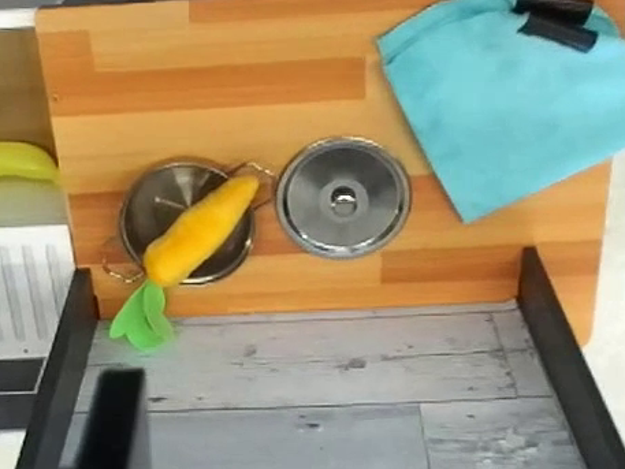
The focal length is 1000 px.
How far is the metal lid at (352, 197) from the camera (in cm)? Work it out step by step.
True span ≈ 9.6 cm
Edge pixels: (275, 197), (409, 197)
Span in pixels = 409 − 275 = 134 px
Distance from the camera = focal length × true span / span in pixels = 1000 × 9.6 / 134 = 71.6 cm
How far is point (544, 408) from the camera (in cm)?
63.1
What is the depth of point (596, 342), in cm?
138.4
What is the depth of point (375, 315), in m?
0.76
